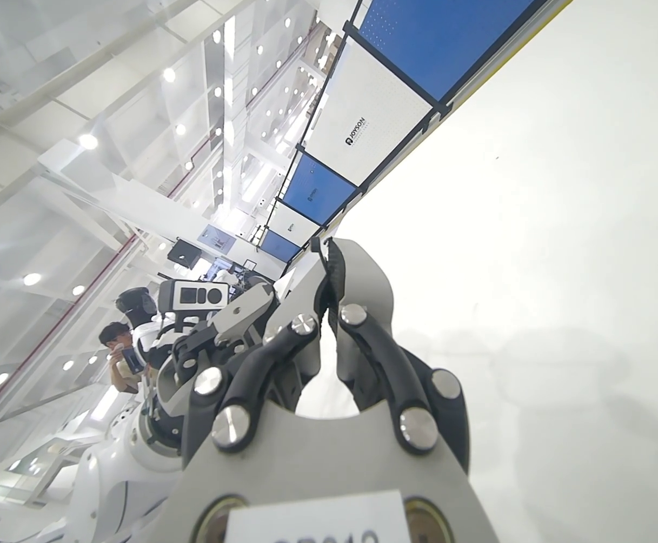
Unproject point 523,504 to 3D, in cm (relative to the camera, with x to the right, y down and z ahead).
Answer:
(9.6, 11.4, 12.1)

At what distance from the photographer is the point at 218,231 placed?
5789 millimetres

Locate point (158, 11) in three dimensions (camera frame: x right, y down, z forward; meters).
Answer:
(-3.182, -4.872, 4.336)

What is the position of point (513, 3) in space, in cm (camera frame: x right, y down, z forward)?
(123.4, -178.3, 150.3)

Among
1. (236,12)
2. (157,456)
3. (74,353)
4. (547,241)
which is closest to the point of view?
(547,241)

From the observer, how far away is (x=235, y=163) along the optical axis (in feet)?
20.450

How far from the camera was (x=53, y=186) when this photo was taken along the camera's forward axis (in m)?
4.075

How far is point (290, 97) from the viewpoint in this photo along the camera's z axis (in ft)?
20.560

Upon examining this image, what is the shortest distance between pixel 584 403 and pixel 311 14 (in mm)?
9364

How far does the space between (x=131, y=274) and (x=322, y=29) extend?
26.578 feet

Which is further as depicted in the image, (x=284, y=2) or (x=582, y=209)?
(x=284, y=2)

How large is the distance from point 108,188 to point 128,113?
1.502m

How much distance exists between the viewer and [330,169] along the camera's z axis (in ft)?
10.887

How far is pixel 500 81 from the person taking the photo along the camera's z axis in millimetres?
328

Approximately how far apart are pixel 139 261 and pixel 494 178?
750.6 centimetres

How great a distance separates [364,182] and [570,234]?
3428 mm

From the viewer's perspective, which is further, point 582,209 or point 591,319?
point 582,209

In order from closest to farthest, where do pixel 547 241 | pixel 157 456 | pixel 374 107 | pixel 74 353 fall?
1. pixel 547 241
2. pixel 157 456
3. pixel 374 107
4. pixel 74 353

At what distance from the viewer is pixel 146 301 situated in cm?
170.3

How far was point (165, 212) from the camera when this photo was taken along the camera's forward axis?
5219mm

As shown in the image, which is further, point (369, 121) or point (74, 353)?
point (74, 353)

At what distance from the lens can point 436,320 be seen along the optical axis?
0.229 m

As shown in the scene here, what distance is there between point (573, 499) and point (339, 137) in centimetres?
319.9
